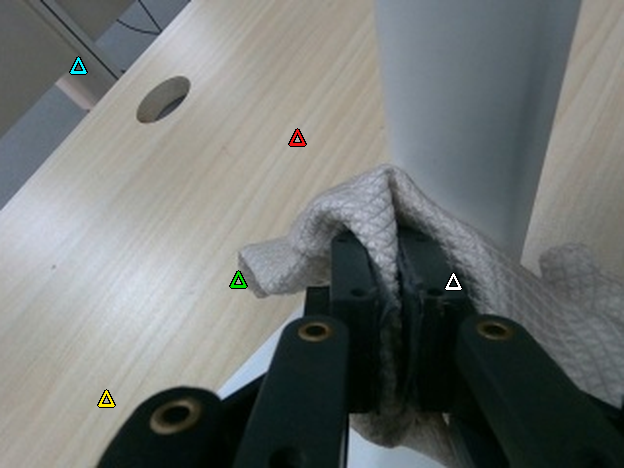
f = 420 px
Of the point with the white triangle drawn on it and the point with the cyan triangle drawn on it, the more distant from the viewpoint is the point with the cyan triangle drawn on it.
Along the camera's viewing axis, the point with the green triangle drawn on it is twenty-one centimetres out.
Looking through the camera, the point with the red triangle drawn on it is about twenty-four centimetres away.
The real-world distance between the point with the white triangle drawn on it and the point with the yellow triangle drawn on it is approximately nineteen centimetres.
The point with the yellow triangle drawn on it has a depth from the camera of twenty centimetres.
